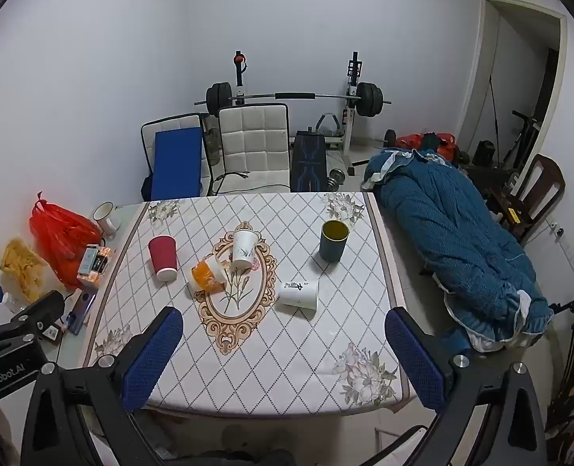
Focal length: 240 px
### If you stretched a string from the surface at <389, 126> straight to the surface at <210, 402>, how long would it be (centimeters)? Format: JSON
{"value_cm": 278.2}

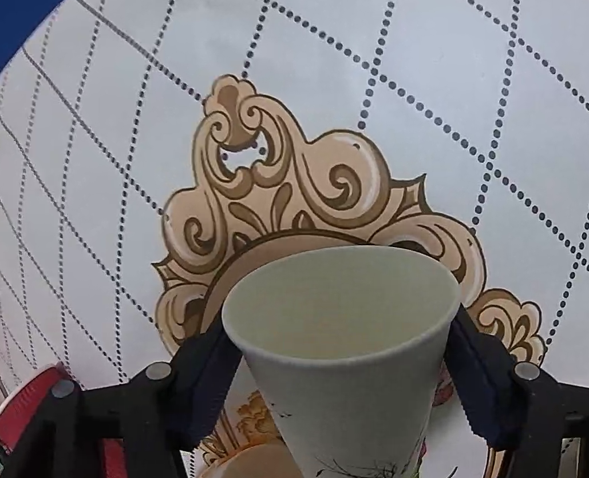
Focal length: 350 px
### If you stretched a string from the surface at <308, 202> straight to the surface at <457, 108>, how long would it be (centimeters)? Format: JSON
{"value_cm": 7.5}

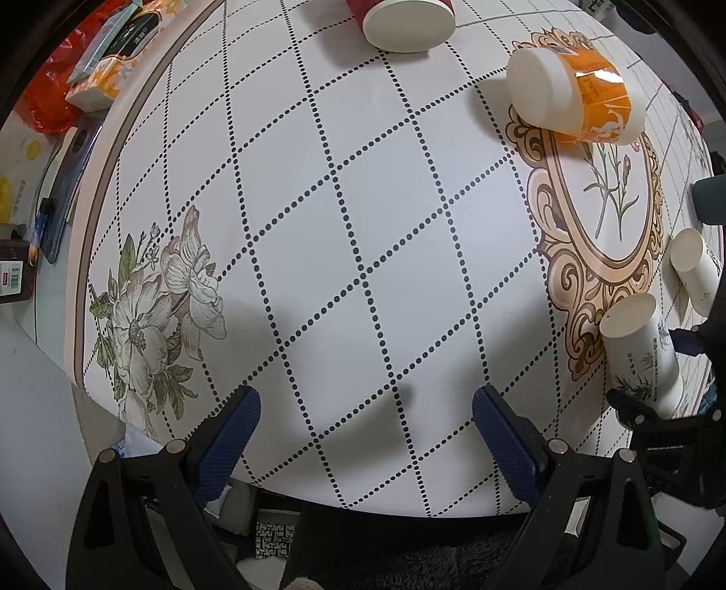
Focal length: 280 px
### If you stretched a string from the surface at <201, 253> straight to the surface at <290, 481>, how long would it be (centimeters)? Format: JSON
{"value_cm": 16.3}

